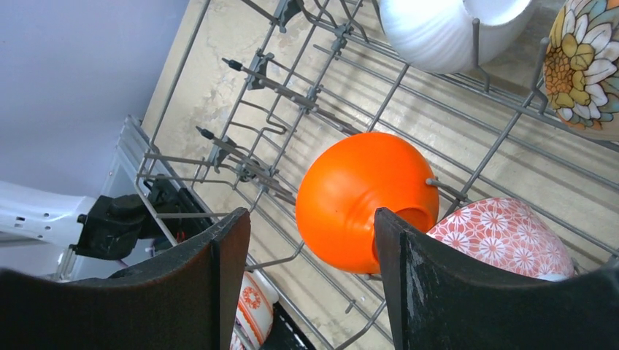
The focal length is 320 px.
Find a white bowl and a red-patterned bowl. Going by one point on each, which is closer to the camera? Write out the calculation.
White bowl: pixel (426, 25), depth ≈ 21.9 cm
Red-patterned bowl: pixel (495, 230), depth ≈ 17.2 cm
Compare the depths: 17.2 < 21.9
Closer: red-patterned bowl
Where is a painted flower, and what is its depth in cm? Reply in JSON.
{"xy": [581, 76], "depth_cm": 17.1}
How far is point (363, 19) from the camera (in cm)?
37.7
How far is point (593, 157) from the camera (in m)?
0.249
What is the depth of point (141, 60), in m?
0.636
